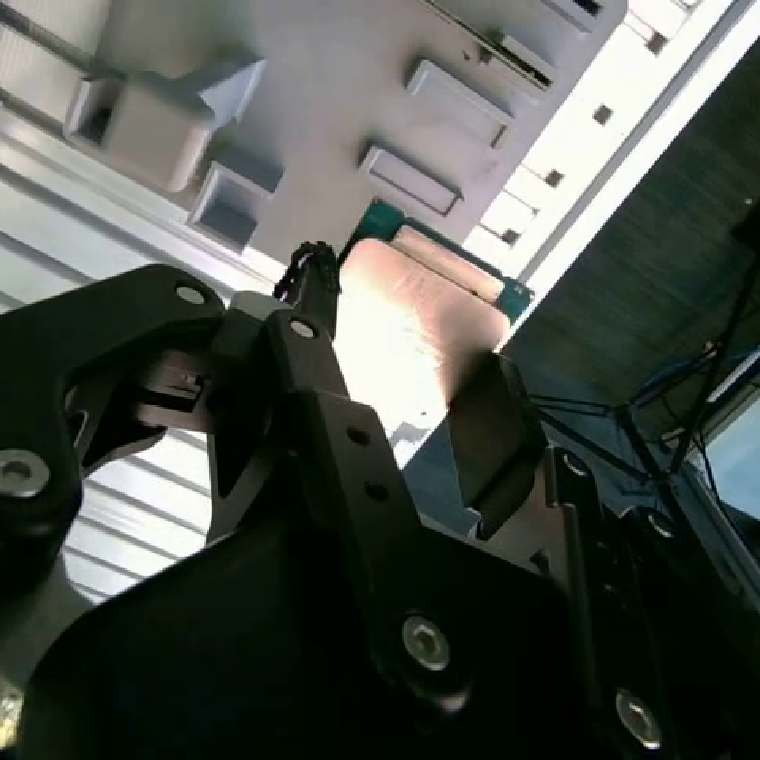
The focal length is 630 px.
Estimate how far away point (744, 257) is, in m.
1.216
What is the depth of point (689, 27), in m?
0.306
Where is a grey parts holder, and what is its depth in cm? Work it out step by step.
Location: (148, 125)
Endpoints: (162, 77), (175, 192)
Apparent span = √((175 - 162)² + (192 - 77)²) = 116 px
True span ≈ 3.6 cm
Depth = focal length × true span / apparent span = 630 × 3.6 / 116 = 19.6 cm
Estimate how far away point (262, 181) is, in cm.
31.7
